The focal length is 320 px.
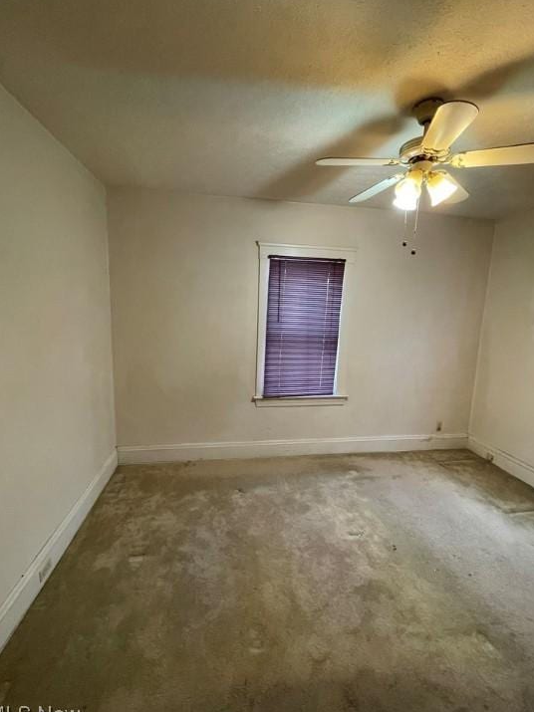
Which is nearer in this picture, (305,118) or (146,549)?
(305,118)

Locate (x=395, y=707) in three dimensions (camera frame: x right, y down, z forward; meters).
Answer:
(0.51, 1.40, 1.28)

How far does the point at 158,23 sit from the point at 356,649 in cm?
262

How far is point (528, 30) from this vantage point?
1048mm

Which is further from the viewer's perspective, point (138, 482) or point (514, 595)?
point (138, 482)

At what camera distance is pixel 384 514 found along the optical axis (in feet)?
8.13

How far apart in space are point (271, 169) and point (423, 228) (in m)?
1.82

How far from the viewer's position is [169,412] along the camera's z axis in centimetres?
308

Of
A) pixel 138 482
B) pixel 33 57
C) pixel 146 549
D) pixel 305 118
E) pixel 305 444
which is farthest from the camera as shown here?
pixel 305 444

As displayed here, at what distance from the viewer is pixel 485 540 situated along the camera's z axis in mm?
2251

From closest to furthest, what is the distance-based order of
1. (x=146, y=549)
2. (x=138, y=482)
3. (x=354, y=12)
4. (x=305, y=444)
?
(x=354, y=12) < (x=146, y=549) < (x=138, y=482) < (x=305, y=444)

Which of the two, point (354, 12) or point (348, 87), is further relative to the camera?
point (348, 87)

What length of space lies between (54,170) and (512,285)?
3919 millimetres

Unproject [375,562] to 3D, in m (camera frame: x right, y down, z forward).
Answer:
(0.68, 1.29, 2.01)

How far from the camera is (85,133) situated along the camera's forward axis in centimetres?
183

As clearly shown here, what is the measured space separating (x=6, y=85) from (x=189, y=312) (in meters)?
1.78

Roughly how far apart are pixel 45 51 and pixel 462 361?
3.97m

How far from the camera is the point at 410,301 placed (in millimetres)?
3304

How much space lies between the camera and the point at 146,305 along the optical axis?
2883mm

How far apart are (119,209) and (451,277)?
129 inches

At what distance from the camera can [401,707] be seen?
1284 millimetres

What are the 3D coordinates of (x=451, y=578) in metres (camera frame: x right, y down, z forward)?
(1.11, 1.33, 1.92)

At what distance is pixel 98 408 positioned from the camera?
2.59m
